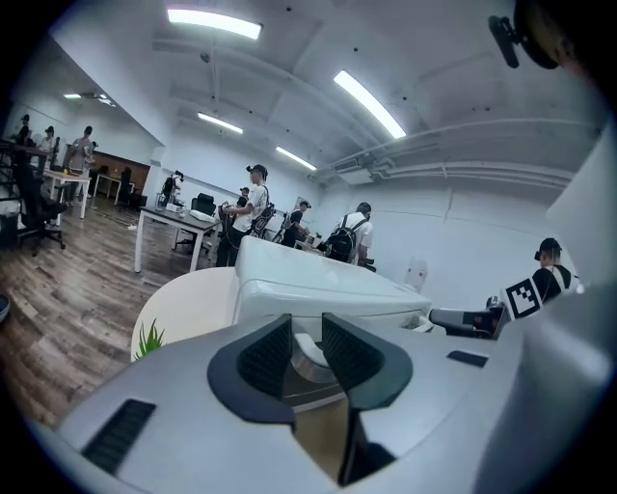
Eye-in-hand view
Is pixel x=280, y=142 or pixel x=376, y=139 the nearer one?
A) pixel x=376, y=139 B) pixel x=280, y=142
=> A) pixel x=376, y=139
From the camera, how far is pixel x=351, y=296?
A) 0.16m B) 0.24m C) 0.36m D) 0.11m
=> A) 0.16m
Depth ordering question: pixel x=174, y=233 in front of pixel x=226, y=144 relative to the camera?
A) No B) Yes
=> B) Yes
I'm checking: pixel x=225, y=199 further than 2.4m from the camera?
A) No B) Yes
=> B) Yes
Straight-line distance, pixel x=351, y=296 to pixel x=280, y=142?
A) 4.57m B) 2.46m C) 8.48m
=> A) 4.57m
